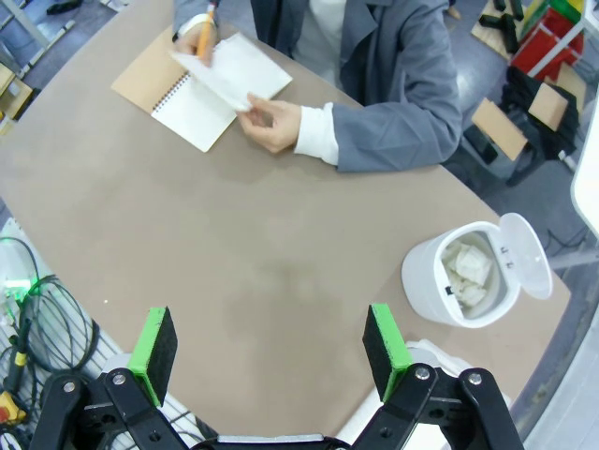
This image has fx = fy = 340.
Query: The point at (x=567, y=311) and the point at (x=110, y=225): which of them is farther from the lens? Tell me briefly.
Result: The point at (x=567, y=311) lies farther out.
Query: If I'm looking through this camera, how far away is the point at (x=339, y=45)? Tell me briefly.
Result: Maybe 0.618 m.
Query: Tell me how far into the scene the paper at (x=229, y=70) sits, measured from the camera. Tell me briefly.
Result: Somewhere near 0.587 m.
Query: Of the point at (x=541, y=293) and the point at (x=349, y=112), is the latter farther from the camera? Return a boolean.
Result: true
